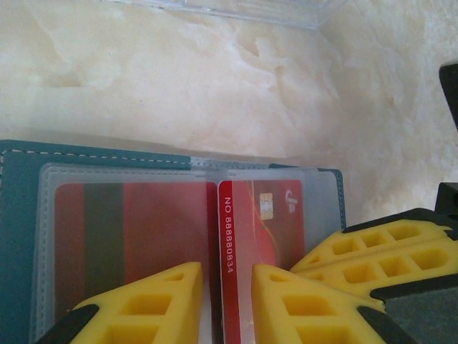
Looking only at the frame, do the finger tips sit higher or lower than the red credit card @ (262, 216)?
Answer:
Lower.
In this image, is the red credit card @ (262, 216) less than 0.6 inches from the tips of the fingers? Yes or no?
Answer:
No.
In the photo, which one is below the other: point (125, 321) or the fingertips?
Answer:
Point (125, 321).
